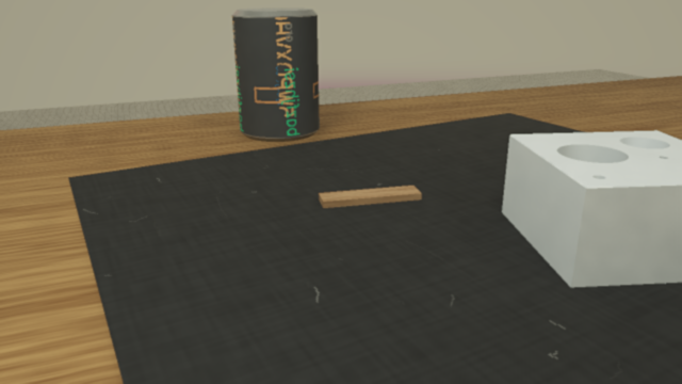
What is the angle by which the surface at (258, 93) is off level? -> 90 degrees
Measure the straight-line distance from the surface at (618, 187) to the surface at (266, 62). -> 31 centimetres
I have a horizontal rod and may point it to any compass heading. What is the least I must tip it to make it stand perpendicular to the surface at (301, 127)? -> 0 degrees
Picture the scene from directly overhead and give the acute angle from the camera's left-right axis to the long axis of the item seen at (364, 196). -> 12 degrees
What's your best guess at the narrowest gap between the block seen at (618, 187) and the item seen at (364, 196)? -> 5 centimetres
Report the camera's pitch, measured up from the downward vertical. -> 70 degrees
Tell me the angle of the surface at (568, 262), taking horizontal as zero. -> 90 degrees
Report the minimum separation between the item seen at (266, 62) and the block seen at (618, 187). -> 22 centimetres
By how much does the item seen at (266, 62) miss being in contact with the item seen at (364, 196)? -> 15 centimetres
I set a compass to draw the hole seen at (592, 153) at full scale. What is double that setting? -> 3 centimetres
